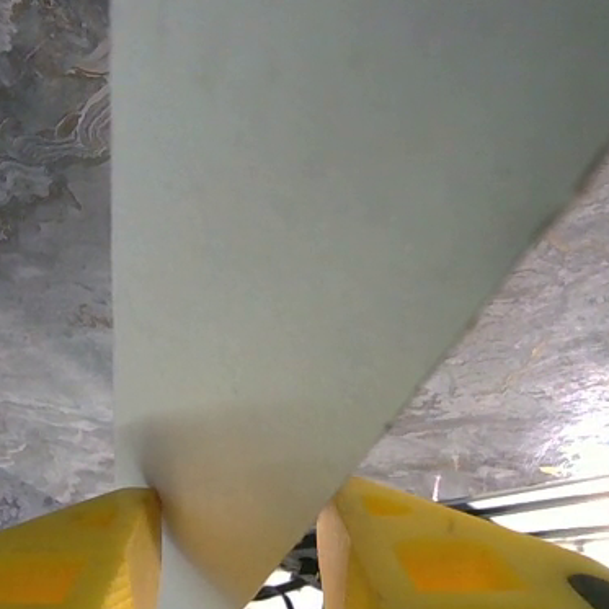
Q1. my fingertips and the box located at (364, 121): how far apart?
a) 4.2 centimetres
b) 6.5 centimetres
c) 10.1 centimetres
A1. b)

